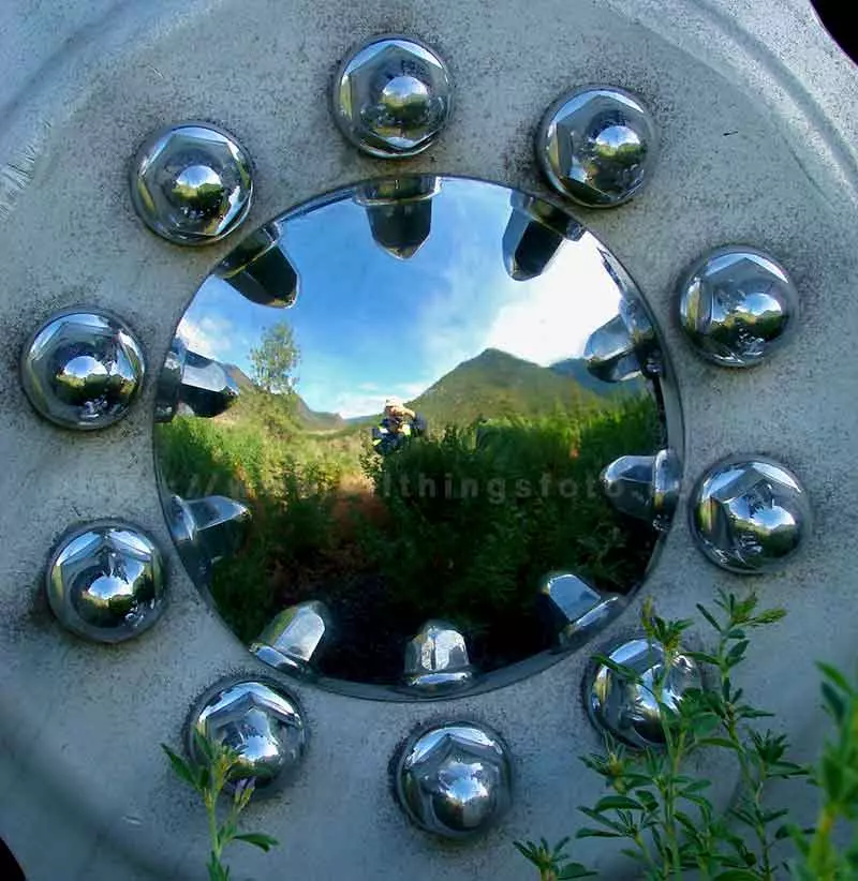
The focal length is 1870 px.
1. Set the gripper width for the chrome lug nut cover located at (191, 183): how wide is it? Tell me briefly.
roughly 0.051 metres
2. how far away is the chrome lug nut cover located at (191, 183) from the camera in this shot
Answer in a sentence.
That's 0.759 metres.
